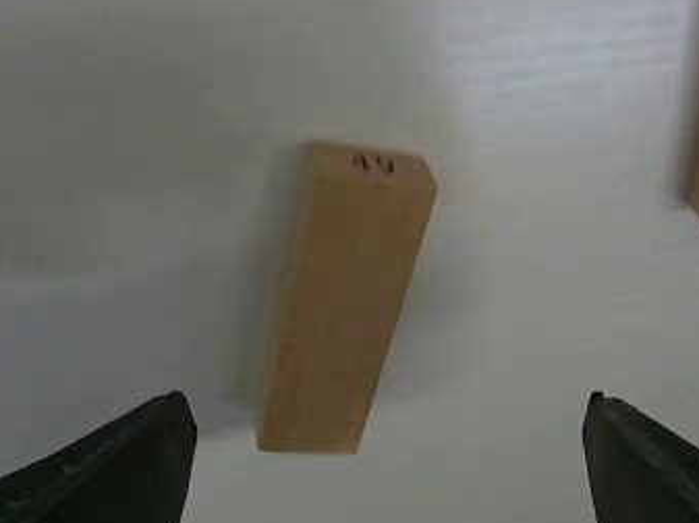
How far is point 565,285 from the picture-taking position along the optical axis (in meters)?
0.195

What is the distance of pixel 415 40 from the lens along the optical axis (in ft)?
0.513

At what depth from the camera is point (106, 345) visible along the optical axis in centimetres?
18.6

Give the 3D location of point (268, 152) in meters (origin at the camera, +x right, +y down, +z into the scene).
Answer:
(-0.016, -0.021, 0.165)

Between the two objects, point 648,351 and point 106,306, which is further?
point 648,351

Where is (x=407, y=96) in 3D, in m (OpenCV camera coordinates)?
(0.012, -0.032, 0.162)

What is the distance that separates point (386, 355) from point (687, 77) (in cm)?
9.4

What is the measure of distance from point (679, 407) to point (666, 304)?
0.042 m

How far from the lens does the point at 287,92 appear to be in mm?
159

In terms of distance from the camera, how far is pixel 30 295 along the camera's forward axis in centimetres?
17.6

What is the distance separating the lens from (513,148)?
0.565 feet

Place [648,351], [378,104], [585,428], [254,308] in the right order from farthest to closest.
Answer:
[648,351] > [254,308] > [378,104] > [585,428]

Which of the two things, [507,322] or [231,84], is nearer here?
[231,84]

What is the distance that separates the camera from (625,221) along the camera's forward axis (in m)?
0.187

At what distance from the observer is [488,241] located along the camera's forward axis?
185 millimetres

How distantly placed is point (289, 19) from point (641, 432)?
9.4cm

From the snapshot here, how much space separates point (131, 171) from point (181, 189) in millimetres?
10

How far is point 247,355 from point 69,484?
9.4 cm

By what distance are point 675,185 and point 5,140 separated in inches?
5.56

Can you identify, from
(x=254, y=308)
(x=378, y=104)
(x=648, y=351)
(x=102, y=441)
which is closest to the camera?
(x=102, y=441)

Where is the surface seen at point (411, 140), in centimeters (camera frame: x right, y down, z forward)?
(1.3, -2.5, 16.8)

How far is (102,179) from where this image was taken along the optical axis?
0.537 ft

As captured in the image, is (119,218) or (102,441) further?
(119,218)
